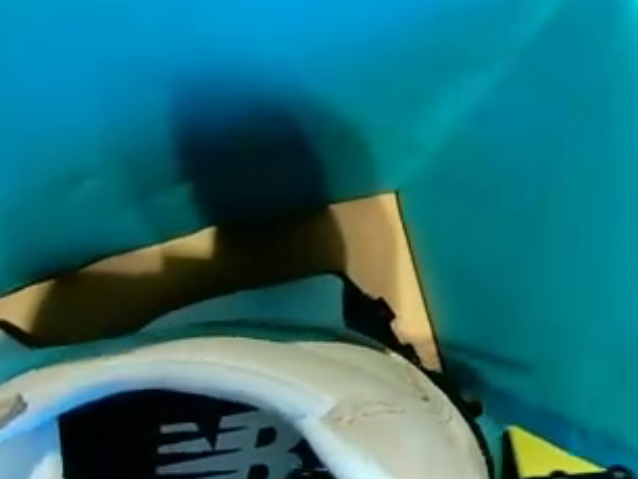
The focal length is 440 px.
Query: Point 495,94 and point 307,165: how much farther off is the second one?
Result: approx. 1.5 in
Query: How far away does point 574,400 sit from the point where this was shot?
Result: approx. 3.6 in
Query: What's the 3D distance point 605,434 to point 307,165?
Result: approx. 4.4 in
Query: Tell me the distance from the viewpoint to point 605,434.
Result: approx. 3.2 in
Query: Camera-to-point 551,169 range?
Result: approx. 3.2 in
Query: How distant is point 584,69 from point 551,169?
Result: approx. 0.9 in
